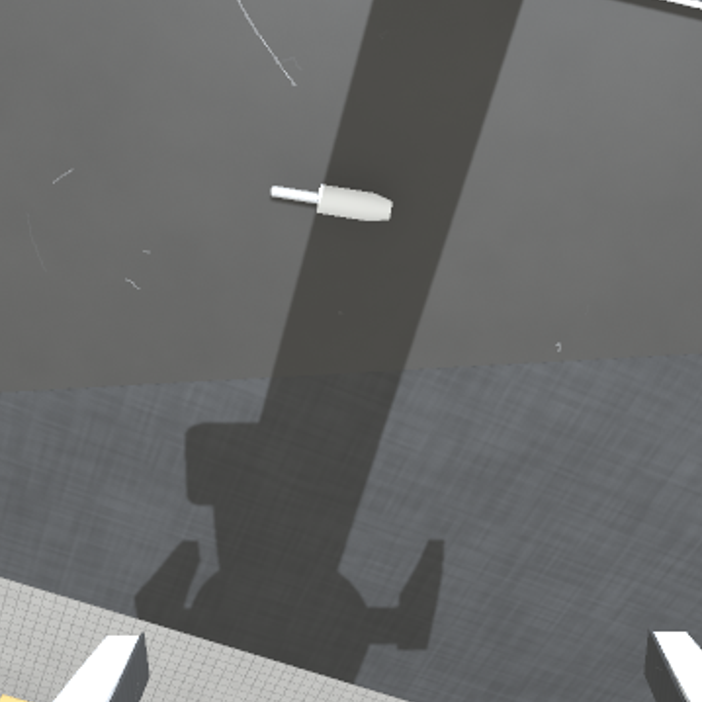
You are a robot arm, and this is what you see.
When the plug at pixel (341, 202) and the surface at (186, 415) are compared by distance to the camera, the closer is the plug at pixel (341, 202).
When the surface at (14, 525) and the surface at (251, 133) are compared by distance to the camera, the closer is the surface at (251, 133).
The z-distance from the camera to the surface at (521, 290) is 36cm.
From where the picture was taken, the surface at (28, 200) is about 35cm away.
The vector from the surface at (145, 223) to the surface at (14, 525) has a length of 17cm.
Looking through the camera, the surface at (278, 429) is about 39cm away.
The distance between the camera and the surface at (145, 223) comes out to 35cm.
